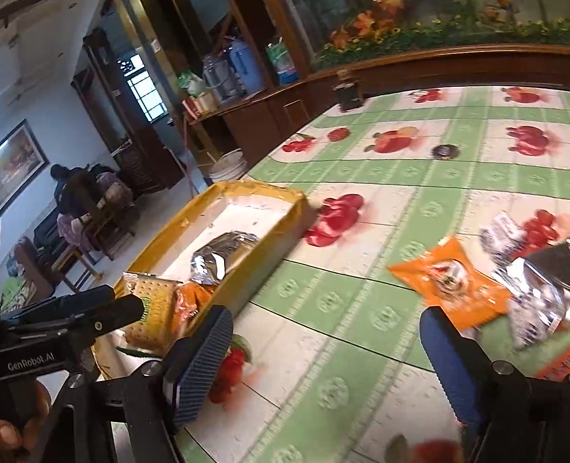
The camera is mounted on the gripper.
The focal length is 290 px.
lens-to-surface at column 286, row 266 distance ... 0.296 meters
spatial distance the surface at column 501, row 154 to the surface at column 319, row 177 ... 0.251 meters
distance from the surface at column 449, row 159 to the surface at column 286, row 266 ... 0.234 meters
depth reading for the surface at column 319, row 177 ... 0.410 meters
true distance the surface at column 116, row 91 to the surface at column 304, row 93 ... 2.964 meters
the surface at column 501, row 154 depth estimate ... 0.269 meters
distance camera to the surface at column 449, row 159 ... 0.306 meters
